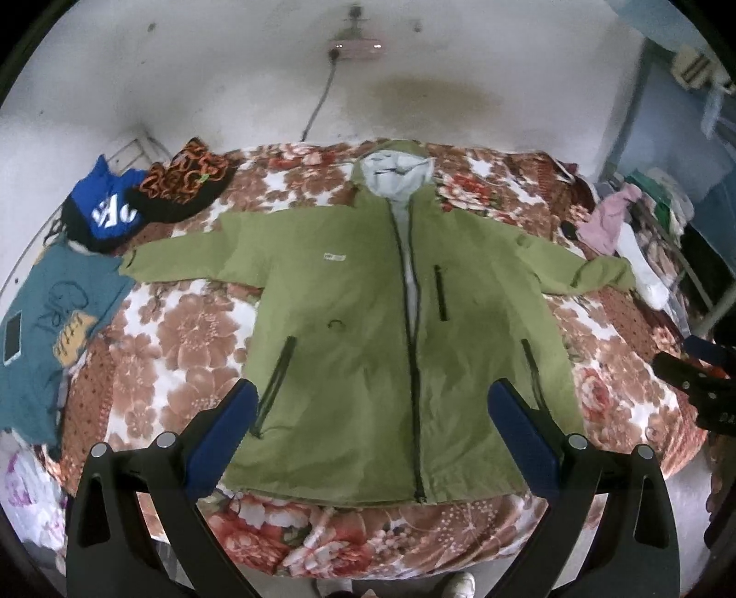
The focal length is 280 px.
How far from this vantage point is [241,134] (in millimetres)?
921

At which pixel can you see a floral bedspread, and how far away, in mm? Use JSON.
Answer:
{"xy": [184, 321], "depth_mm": 534}

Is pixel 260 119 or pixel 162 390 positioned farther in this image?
pixel 260 119

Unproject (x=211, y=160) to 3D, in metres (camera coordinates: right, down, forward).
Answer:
(-0.590, -0.524, 0.810)

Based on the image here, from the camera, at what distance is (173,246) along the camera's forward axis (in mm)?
653

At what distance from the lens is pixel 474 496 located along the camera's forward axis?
34.4 centimetres

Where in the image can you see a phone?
[13,335]

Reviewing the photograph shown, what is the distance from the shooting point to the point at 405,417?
0.438 m

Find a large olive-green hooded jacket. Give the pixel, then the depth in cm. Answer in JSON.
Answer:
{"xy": [368, 321], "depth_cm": 55.1}

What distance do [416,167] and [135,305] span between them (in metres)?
0.917

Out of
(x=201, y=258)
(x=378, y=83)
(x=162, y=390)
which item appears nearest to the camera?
(x=162, y=390)

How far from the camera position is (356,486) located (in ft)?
1.167

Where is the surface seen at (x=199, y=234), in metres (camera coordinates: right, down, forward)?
(-0.505, -0.201, 0.691)

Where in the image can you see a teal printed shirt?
[51, 312]

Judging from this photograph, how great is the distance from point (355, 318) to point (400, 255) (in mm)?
205

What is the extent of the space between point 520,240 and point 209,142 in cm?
125.8

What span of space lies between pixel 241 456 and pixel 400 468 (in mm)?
249

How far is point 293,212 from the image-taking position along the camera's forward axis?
704 millimetres

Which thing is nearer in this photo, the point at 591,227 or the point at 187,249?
the point at 187,249

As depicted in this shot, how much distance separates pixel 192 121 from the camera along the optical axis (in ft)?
2.736

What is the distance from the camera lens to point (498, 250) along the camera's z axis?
67.8 cm
